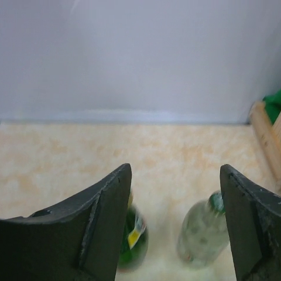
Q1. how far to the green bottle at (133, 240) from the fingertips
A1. 160 millimetres

